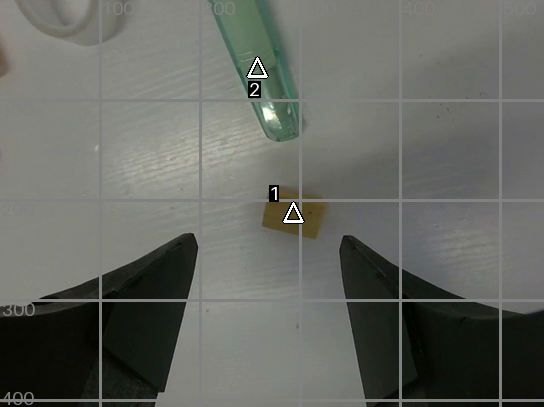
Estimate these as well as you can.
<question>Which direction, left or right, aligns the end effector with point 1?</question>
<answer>right</answer>
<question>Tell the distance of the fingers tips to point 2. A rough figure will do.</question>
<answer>about 0.09 meters</answer>
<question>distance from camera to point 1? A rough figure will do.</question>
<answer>about 0.19 meters</answer>
